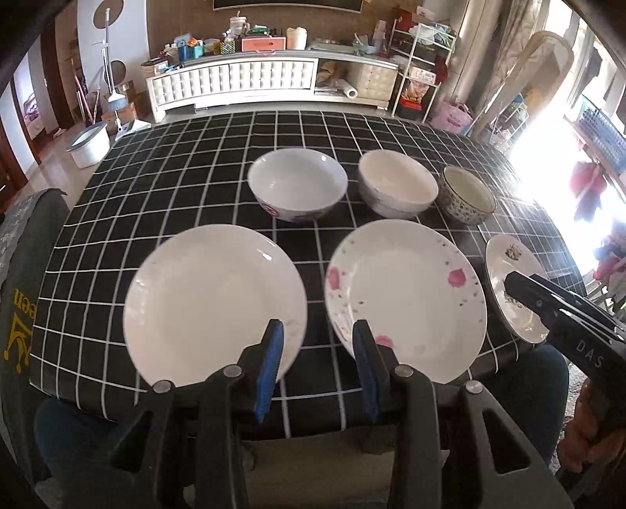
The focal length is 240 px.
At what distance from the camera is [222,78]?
1.071 meters

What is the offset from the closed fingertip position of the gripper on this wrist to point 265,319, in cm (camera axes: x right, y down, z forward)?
(-4.6, 1.6, 7.5)

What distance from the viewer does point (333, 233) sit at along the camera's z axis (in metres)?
0.280

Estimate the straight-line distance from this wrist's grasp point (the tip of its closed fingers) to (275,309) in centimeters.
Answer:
8.2

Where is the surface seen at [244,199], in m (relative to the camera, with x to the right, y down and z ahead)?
(-0.093, -0.082, 0.293)

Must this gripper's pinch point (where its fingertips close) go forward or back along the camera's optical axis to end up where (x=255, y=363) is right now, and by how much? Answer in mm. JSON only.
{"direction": "back", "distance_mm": 49}

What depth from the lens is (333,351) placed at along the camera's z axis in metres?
0.208

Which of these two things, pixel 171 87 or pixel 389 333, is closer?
pixel 389 333

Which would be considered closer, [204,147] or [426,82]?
[204,147]

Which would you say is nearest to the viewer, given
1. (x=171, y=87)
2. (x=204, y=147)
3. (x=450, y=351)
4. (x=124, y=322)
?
(x=124, y=322)

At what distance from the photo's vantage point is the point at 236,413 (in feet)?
0.199

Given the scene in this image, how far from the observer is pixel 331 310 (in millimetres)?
199

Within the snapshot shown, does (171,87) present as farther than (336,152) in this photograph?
Yes

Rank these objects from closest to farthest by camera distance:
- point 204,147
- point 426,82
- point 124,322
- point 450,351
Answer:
point 124,322 < point 450,351 < point 204,147 < point 426,82

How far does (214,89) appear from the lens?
3.693ft

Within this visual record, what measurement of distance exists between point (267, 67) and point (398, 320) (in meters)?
1.561

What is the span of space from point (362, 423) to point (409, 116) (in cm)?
189.5

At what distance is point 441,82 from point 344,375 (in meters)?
1.916

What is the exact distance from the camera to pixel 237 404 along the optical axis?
0.063 metres

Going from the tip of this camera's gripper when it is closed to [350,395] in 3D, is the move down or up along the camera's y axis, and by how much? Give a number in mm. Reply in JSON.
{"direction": "down", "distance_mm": 82}

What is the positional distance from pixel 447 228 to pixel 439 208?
0.040m

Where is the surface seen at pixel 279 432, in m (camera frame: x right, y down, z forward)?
(-0.031, 0.143, 0.164)

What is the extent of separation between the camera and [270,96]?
4.152 ft

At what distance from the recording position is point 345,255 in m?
0.235

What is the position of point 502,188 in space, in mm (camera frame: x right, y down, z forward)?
(440, -176, 421)

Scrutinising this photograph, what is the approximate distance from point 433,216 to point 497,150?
57.6cm

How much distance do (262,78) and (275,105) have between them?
22.3 cm
